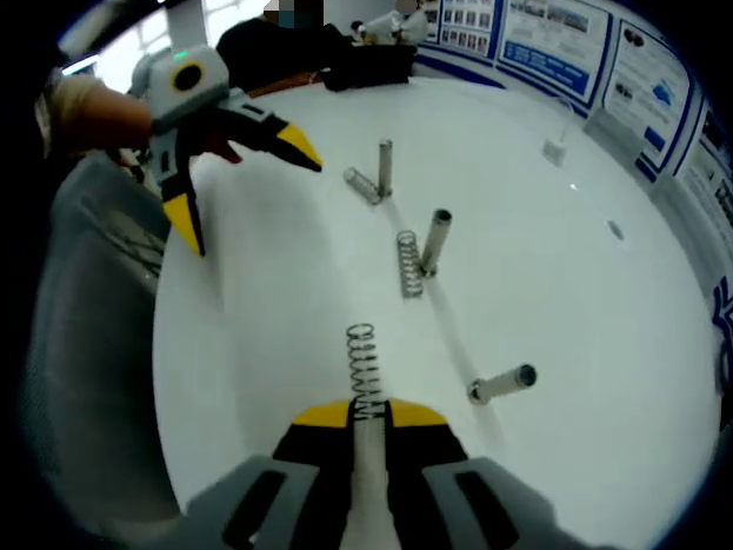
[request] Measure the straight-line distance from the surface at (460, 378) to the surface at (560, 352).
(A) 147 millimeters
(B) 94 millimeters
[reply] B
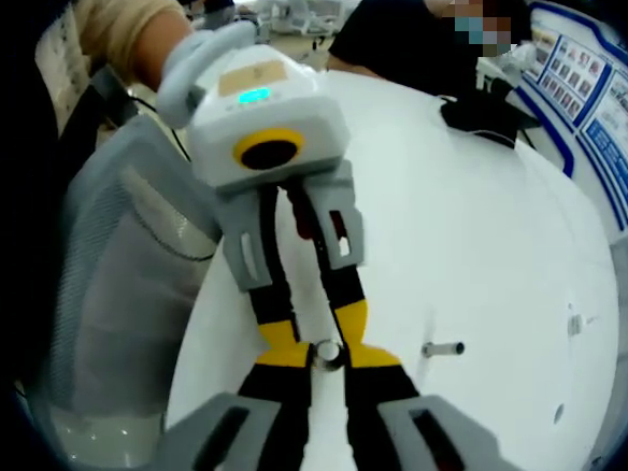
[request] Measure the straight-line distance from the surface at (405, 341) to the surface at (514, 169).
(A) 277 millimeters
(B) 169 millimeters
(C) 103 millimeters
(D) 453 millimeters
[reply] D
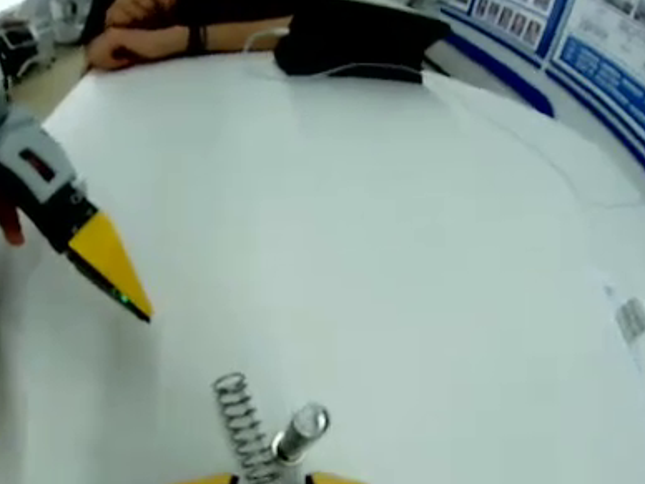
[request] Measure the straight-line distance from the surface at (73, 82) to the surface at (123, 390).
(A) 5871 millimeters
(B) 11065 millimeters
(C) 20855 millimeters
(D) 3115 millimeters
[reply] D
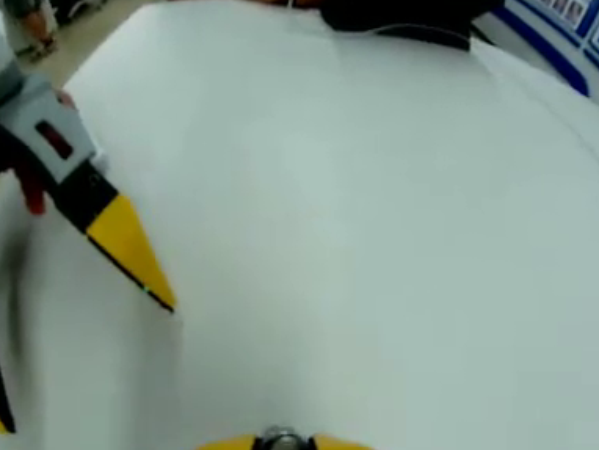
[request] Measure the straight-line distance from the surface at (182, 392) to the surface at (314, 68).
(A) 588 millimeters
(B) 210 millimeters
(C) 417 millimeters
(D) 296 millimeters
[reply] D
